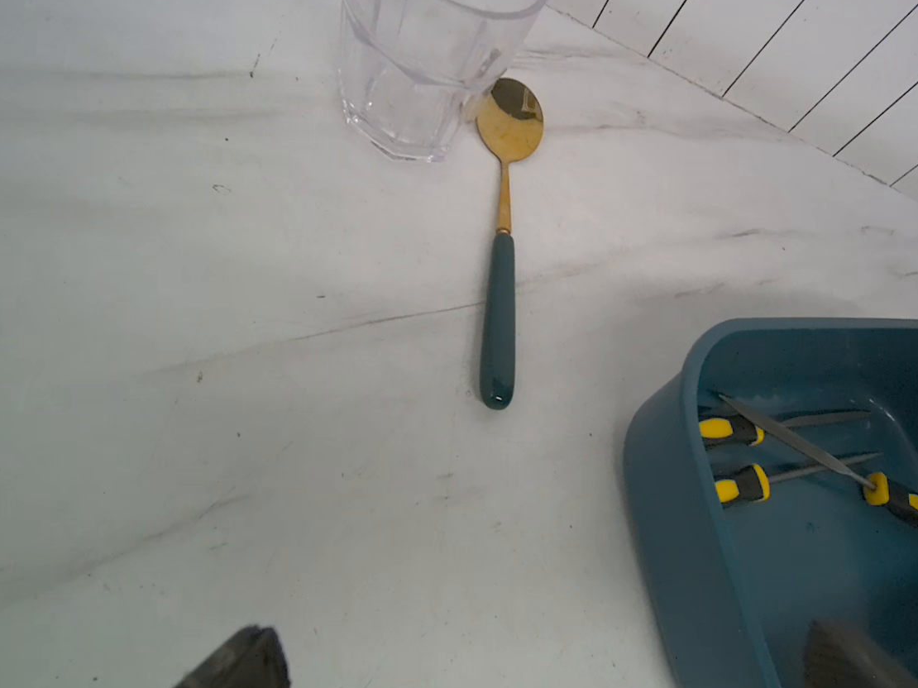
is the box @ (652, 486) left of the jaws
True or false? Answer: false
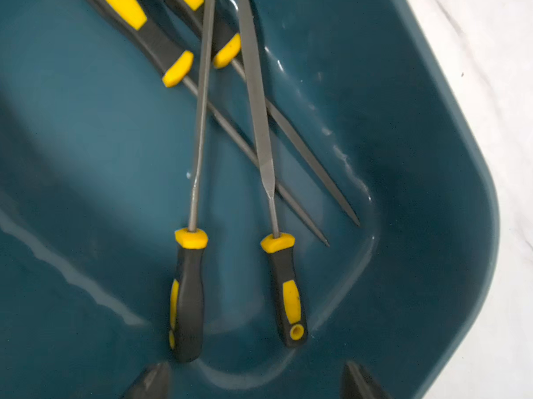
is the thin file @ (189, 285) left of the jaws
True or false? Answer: true
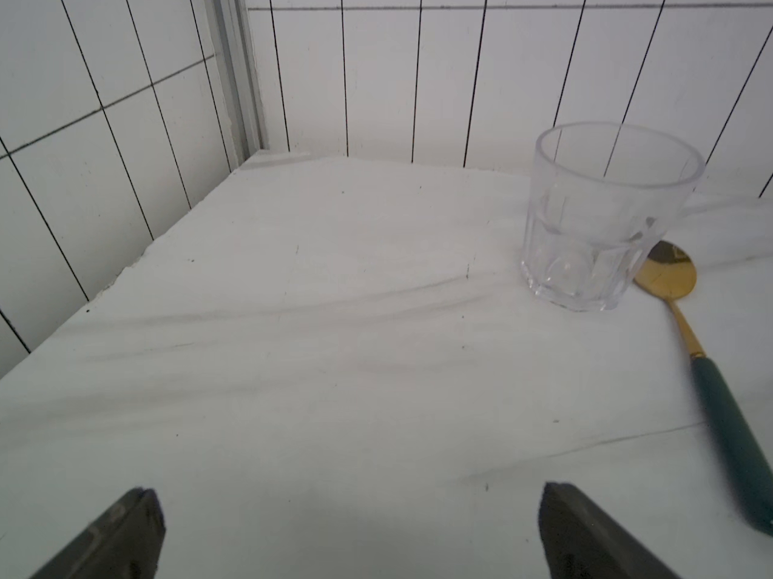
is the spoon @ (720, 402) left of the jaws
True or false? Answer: false
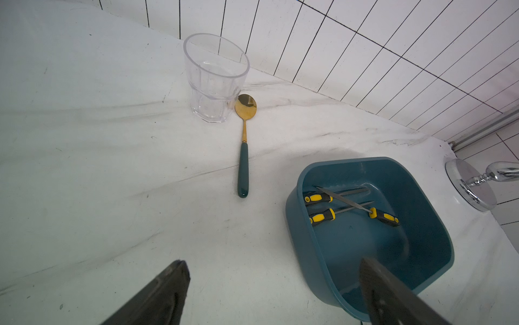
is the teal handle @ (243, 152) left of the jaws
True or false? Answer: true
